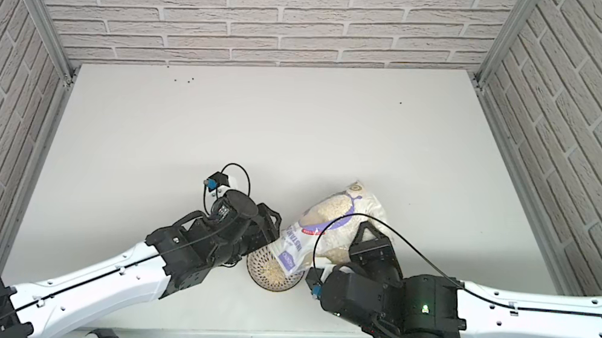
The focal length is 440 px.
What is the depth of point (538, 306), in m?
0.487
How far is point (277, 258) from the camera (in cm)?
76.5
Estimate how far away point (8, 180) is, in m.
0.985
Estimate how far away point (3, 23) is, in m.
0.962
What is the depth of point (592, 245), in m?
0.867
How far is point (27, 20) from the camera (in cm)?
106.5
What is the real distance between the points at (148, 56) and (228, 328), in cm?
74.3
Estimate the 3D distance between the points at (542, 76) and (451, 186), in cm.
33.0
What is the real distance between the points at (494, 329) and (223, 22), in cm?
86.9
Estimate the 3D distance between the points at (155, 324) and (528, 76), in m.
1.019
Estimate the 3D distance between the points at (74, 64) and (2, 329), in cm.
89.7
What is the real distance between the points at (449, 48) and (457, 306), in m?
0.851
